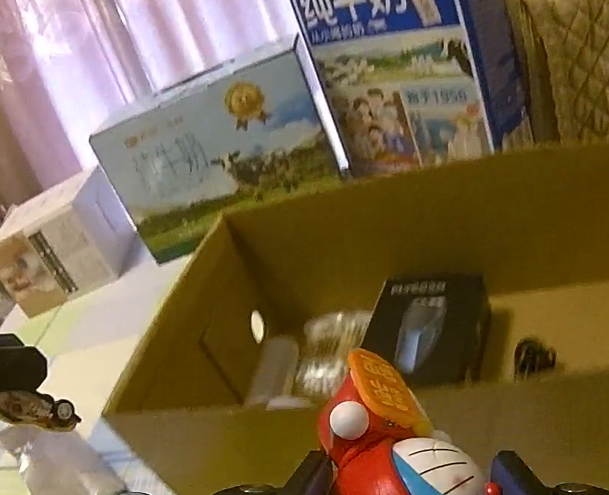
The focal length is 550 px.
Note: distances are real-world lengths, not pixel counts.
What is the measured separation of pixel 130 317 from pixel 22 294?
0.24m

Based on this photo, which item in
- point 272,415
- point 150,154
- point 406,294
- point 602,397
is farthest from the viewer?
point 150,154

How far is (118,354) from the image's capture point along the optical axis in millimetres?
607

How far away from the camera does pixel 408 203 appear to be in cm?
41.4

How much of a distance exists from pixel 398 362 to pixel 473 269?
11.7 centimetres

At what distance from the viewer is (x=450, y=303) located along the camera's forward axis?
39.1 cm

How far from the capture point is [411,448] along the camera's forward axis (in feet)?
0.39

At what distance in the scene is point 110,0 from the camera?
1.46 meters

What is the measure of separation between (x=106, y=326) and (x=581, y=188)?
22.02 inches

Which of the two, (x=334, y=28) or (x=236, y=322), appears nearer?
(x=236, y=322)

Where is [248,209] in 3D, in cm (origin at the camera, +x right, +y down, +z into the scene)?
(-4.6, -3.1, 45.3)

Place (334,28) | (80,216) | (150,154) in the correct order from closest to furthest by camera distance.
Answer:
1. (334,28)
2. (150,154)
3. (80,216)

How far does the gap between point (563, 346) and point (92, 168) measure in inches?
27.23

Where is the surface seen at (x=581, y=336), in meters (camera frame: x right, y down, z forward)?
(0.203, 0.063, 0.373)

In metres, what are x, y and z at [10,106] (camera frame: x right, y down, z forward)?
(-1.022, -0.505, 1.688)

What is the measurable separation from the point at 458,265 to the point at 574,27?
0.36m

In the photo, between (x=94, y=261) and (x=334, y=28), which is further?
(x=94, y=261)

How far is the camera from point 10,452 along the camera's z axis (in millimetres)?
444

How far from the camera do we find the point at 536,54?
0.59 metres

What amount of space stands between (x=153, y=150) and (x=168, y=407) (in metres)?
0.39

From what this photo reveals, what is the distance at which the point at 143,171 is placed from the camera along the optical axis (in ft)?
2.22

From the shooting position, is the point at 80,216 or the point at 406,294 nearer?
the point at 406,294

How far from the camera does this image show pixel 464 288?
0.40m
